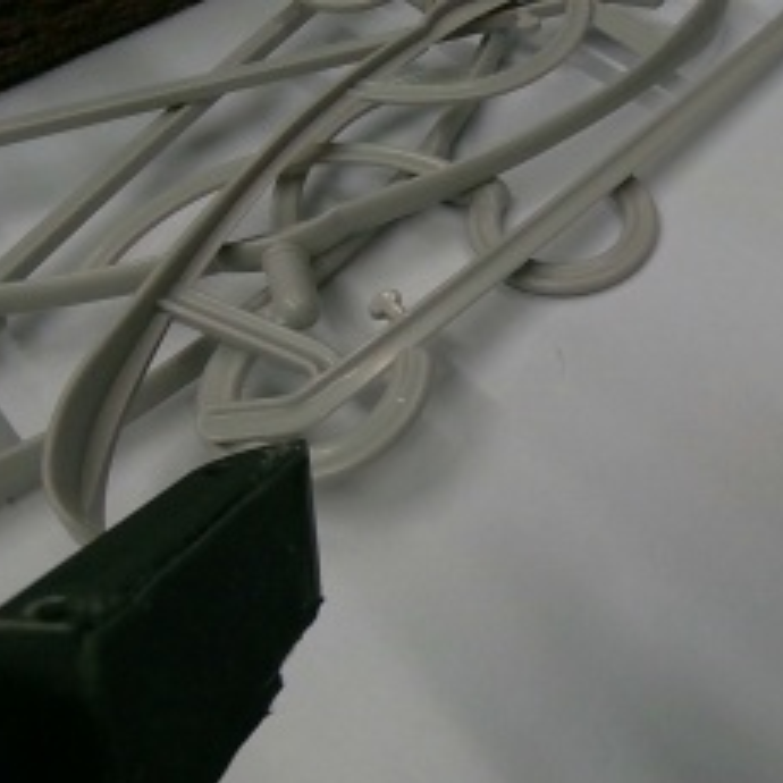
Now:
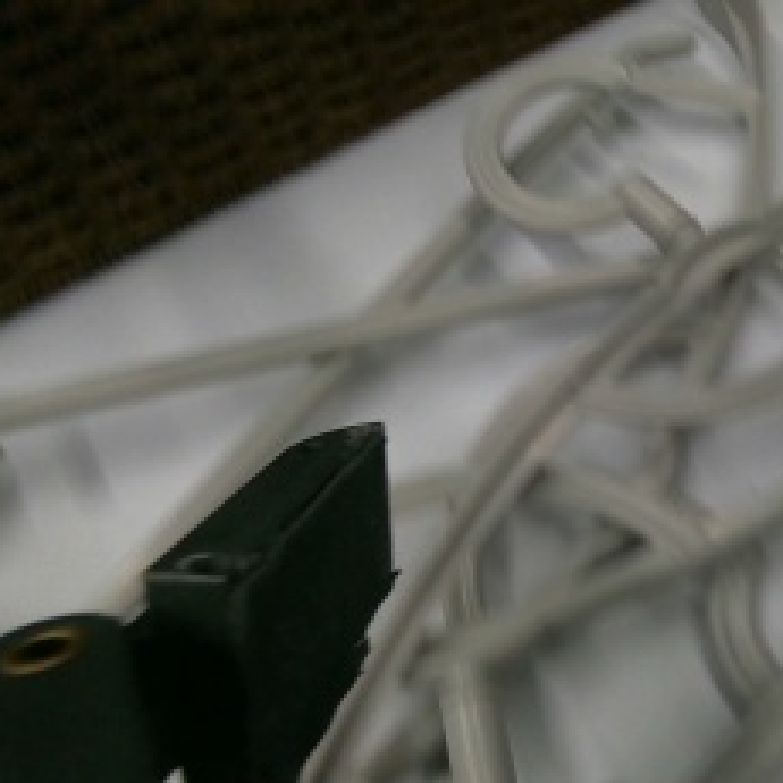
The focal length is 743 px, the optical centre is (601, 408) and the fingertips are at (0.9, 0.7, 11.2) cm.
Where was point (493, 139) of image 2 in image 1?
out of view
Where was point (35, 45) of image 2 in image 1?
out of view
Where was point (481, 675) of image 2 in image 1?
[292, 247]
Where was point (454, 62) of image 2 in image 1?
out of view
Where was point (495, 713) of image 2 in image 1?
[304, 266]
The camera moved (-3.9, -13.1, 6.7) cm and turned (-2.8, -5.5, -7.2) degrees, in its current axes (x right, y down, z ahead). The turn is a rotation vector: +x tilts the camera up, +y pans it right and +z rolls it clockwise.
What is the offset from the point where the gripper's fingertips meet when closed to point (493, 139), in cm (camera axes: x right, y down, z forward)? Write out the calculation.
Same point in image 1: out of view, so can't triangulate
Depth by eye ~ 25.0 cm
Right of the camera = (x - centre x) * depth / focal length = (493 - 601) * 25.0 / 743 = -3.6 cm
Down from the camera = (y - centre y) * depth / focal length = (139 - 408) * 25.0 / 743 = -9.1 cm
From the fingertips = (right, down, depth) - fingertips = (-3.6, -9.1, 25.0) - (0.9, 0.7, 11.2) = (-4.5, -9.8, 13.8) cm
If I closed now, would that point be between the fingertips? no
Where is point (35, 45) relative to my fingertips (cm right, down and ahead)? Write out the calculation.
Same point in image 1: out of view, so can't triangulate
Depth by eye ~ 20.5 cm
Right of the camera ~ -15.8 cm
Down from the camera ~ -10.1 cm
From the fingertips = (right, down, depth) - fingertips = (-15.8, -10.1, 20.5) - (0.9, 0.7, 11.2) = (-16.7, -10.8, 9.3) cm
If I closed now, would that point be between the fingertips? no
